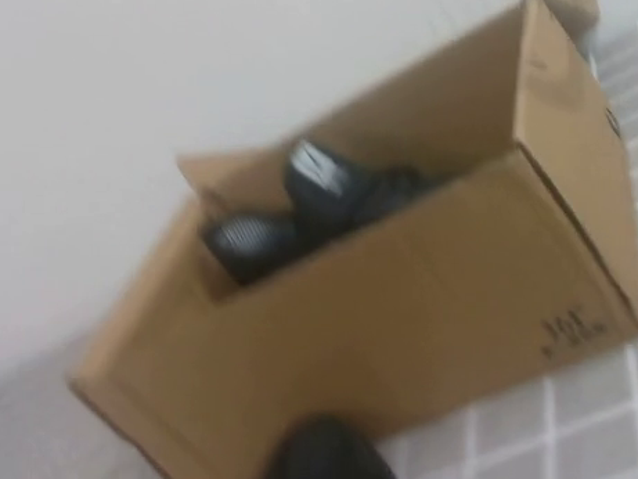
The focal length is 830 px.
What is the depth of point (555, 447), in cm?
40.5
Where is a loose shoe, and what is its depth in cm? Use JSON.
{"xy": [325, 456], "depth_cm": 43.5}
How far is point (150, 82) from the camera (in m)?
0.83
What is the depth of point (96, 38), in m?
0.80
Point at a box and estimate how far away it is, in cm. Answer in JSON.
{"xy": [417, 328], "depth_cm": 44.1}
